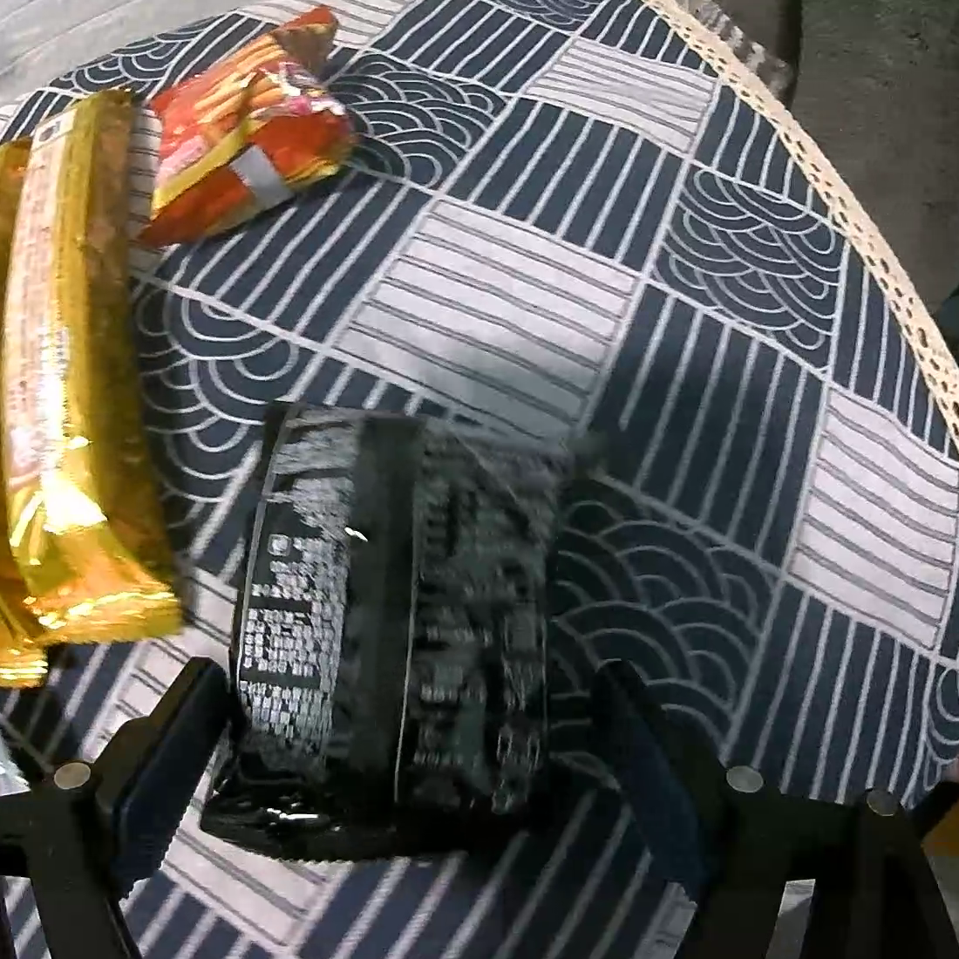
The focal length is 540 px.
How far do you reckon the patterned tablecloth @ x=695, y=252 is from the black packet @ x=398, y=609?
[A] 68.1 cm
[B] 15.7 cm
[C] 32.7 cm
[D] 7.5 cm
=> B
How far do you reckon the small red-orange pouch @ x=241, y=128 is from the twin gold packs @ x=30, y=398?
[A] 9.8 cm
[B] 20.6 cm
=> A
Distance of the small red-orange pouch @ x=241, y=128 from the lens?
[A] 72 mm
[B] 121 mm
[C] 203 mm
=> B
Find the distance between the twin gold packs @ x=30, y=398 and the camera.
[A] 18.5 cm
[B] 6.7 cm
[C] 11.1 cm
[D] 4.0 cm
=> C
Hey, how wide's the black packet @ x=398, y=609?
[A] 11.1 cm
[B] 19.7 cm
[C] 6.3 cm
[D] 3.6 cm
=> C
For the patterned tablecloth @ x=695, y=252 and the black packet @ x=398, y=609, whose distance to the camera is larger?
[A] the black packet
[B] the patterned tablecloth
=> B
